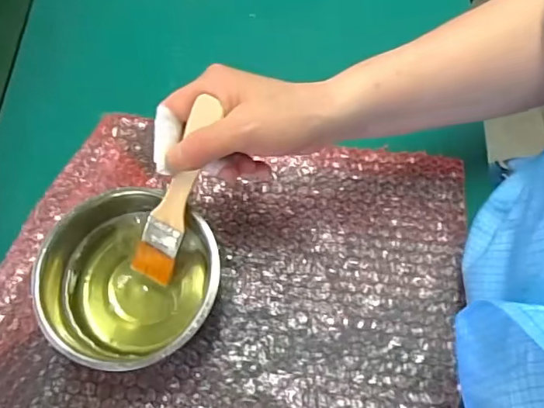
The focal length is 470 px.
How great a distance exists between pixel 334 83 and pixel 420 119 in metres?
0.07

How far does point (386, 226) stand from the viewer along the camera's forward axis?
407 mm

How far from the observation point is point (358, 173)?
0.42 meters

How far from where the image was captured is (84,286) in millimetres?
367

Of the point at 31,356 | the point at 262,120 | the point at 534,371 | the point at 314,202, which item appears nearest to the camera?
the point at 534,371

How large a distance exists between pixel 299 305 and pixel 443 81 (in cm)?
19.9

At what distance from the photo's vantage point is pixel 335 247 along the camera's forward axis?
0.40 metres

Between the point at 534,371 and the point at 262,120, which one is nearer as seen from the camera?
the point at 534,371

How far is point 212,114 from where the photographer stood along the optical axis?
296 mm

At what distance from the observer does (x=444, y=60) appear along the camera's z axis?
1.012ft

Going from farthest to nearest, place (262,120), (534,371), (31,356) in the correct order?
(31,356) → (262,120) → (534,371)

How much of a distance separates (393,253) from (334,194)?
0.07 metres

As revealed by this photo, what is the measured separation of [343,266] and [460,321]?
4.96 inches

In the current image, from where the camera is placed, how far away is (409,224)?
1.337 ft

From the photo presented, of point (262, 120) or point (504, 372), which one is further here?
point (262, 120)

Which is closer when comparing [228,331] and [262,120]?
[262,120]

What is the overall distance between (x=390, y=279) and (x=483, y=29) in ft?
0.65

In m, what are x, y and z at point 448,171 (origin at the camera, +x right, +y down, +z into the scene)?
(0.156, -0.029, 0.420)

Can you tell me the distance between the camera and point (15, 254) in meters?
0.36

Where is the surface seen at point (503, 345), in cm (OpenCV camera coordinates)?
(11.4, 7.0, 23.4)

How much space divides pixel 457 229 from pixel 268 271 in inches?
6.48

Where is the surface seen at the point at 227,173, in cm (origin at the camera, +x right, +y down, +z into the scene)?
(-2.9, -2.0, 31.3)

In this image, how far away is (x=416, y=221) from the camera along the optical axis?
1.339ft
